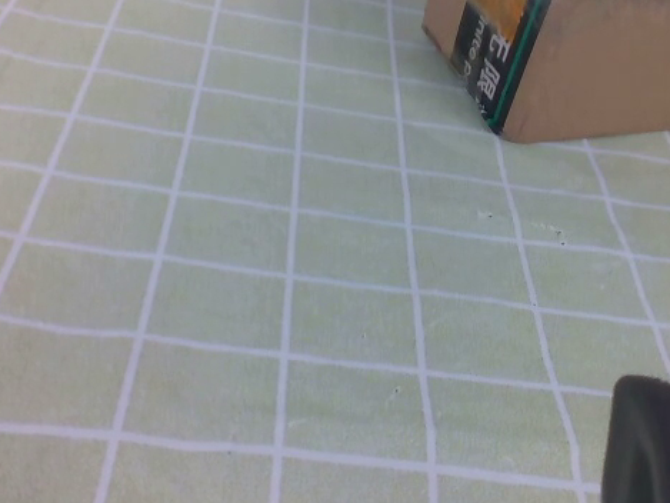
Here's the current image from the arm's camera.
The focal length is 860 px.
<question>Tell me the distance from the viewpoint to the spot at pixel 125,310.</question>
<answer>Its depth is about 29.2 centimetres.</answer>
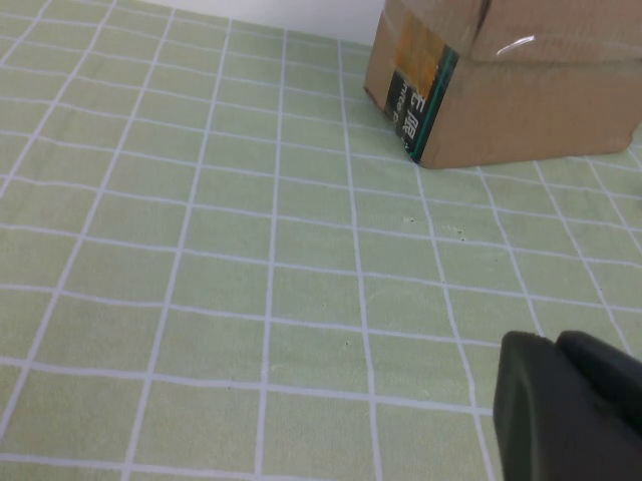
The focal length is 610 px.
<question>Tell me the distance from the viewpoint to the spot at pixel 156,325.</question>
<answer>Its depth is about 27.4 centimetres.</answer>
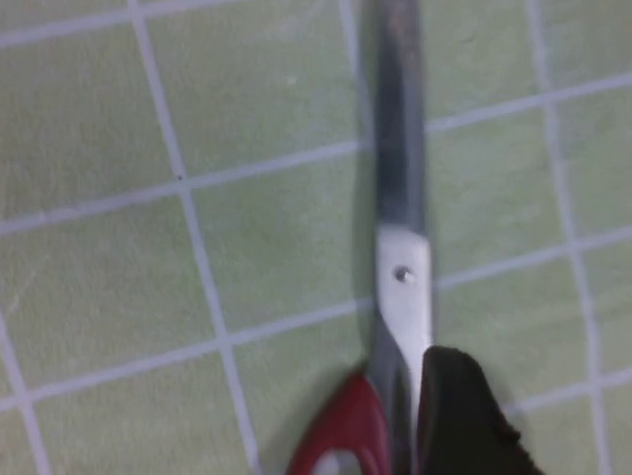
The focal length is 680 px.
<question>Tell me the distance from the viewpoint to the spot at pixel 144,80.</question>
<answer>Its depth is about 15.8 centimetres.</answer>
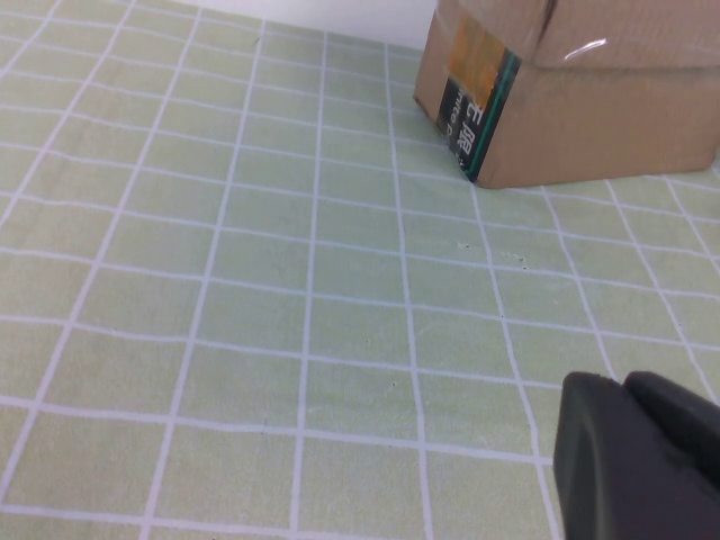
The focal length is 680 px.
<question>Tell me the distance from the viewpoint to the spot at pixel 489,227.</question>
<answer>Its depth is about 38.6 centimetres.</answer>
